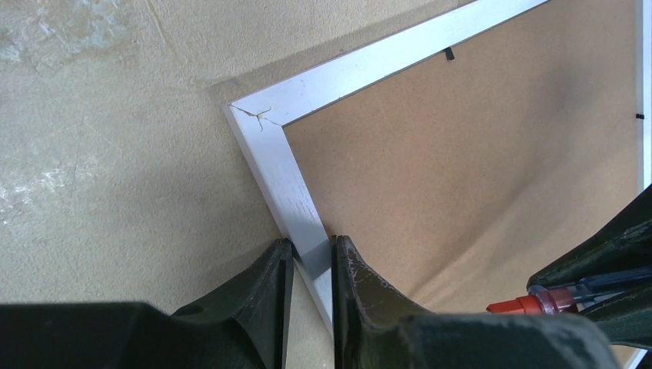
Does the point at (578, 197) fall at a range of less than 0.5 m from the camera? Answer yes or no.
yes
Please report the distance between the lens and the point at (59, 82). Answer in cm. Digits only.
10.4
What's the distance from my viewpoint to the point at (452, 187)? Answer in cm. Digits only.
19.2
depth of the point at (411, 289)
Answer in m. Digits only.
0.191
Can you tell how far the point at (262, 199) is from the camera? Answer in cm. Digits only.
14.2
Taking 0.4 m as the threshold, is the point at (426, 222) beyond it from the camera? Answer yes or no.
no
